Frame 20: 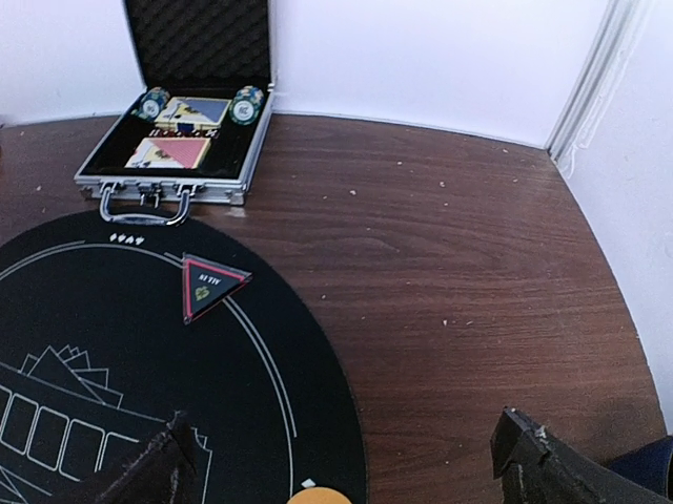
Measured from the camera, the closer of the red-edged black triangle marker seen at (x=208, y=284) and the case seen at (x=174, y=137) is the red-edged black triangle marker.
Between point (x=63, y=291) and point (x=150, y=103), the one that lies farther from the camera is point (x=150, y=103).
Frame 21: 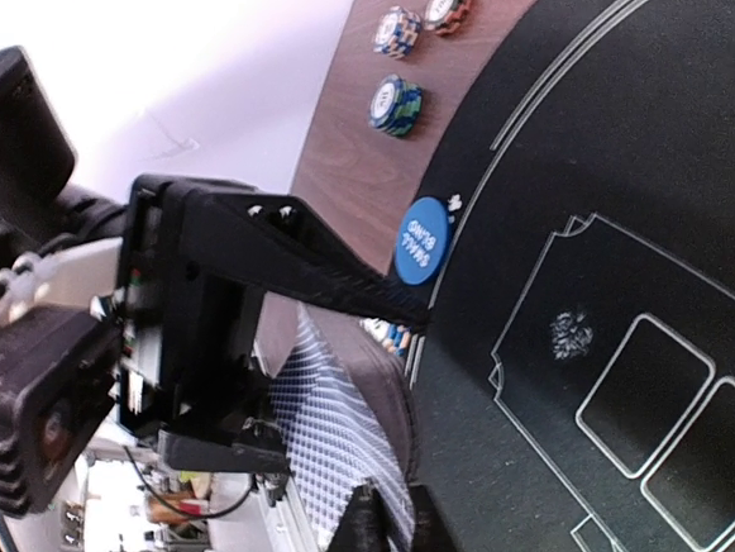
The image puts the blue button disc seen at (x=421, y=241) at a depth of 23.3 cm.
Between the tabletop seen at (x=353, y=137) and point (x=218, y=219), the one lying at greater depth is the tabletop seen at (x=353, y=137).
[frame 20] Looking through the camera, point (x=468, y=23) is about 39.2 cm away.
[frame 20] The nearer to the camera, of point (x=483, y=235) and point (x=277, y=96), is point (x=483, y=235).
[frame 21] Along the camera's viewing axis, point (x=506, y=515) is 15.2 cm out.
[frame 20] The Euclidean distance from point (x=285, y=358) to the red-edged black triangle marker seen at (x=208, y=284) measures 9.2 cm.
